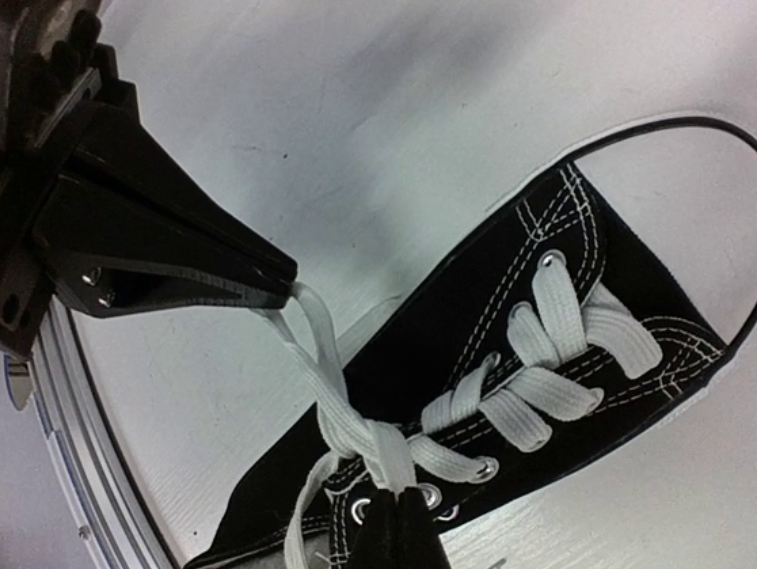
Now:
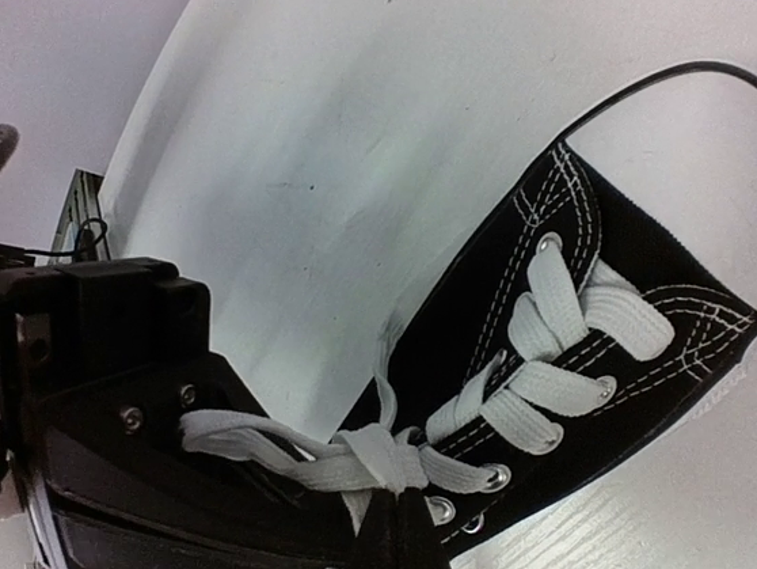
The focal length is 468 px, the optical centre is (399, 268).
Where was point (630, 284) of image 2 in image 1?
[627, 309]
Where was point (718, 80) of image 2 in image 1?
[725, 140]
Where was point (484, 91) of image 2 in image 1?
[484, 91]
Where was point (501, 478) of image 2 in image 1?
[489, 470]
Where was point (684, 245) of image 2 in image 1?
[678, 282]
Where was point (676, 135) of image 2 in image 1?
[683, 182]
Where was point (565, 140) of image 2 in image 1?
[574, 162]
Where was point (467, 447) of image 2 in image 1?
[464, 439]
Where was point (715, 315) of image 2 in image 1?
[695, 346]
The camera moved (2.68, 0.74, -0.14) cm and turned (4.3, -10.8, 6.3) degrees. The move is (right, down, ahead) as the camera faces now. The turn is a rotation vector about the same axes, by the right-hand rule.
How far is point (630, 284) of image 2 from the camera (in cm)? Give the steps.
In image 1: (627, 309)
Lens distortion: too large to triangulate
Estimated depth ~ 9.9 cm
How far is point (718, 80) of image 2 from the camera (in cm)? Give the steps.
In image 1: (725, 140)
Lens distortion: too large to triangulate
Estimated depth ~ 9.2 cm
